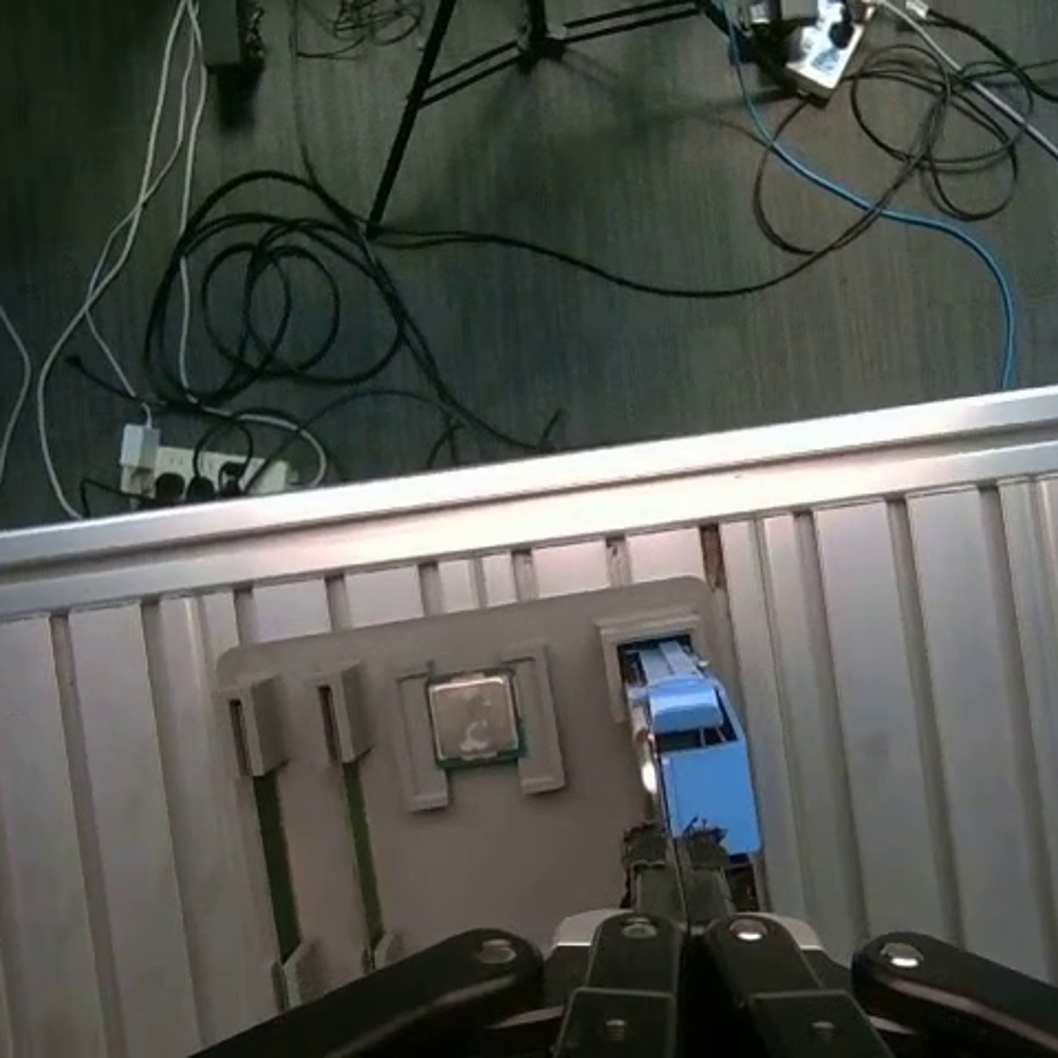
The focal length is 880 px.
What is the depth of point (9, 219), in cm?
122.7
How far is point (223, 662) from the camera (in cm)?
35.8
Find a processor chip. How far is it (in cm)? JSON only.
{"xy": [470, 706], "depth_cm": 34.7}
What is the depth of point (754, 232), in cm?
121.2
